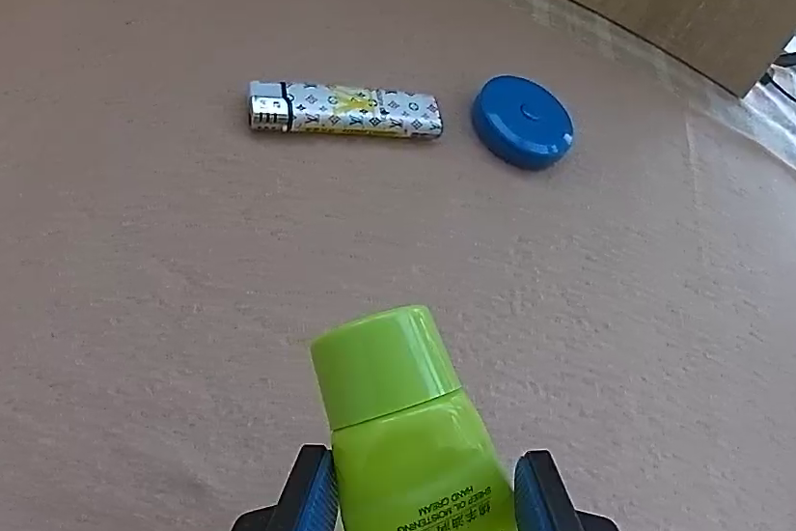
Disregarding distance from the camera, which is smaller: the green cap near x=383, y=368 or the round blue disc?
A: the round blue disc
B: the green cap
B: the green cap
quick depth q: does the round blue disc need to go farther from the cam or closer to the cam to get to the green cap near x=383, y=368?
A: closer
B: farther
A: closer
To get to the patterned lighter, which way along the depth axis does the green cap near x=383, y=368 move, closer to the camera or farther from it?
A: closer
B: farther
B: farther
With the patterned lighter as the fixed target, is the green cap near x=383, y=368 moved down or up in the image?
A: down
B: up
B: up
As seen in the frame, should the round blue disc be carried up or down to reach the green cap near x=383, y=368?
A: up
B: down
B: down
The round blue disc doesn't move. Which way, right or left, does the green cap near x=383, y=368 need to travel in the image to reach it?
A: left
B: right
B: right
